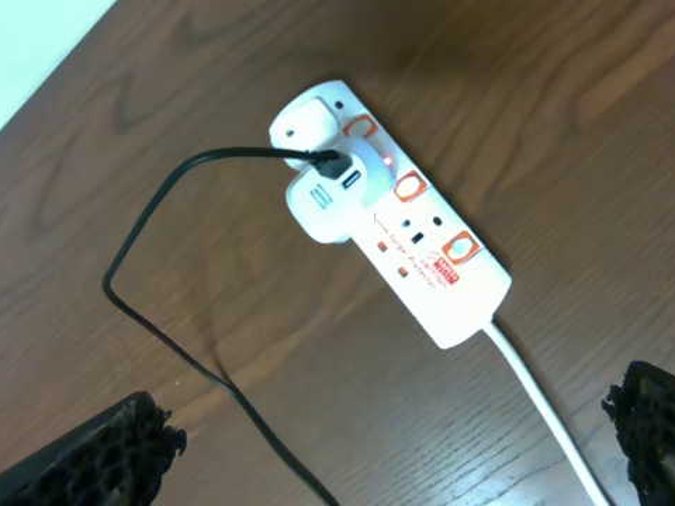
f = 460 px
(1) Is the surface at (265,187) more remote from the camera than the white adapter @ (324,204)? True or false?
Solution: true
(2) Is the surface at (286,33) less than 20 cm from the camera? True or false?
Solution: false
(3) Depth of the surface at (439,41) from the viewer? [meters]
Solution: 0.328 m
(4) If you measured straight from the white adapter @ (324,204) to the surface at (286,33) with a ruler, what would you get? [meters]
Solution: 0.170 m
